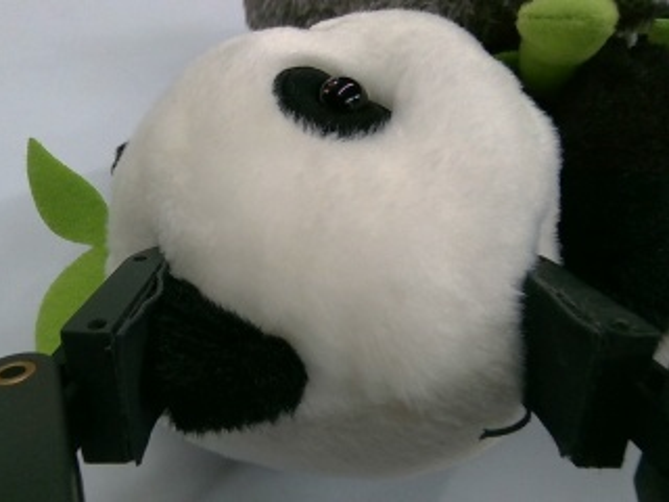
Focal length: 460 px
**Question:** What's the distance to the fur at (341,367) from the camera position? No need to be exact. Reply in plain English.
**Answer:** The fur at (341,367) has a depth from the camera of 8 centimeters.

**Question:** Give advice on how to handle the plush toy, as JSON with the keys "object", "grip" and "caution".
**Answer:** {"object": "panda plush toy", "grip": "hold it gently from both sides of its soft body", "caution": "avoid pulling on the eye or the leaf-shaped pieces"}

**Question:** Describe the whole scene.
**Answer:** A black two-jawed gripper is positioned on either side of a round, white and black plush panda. Green leaf-shaped pieces show at the left, and other dark and grey fuzzy items with green parts are behind it at the top and right. The background is plain and pale.

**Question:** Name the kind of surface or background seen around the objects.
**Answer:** A plain, pale grey-white surface

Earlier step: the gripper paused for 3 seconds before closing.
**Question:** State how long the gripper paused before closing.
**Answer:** 3 seconds

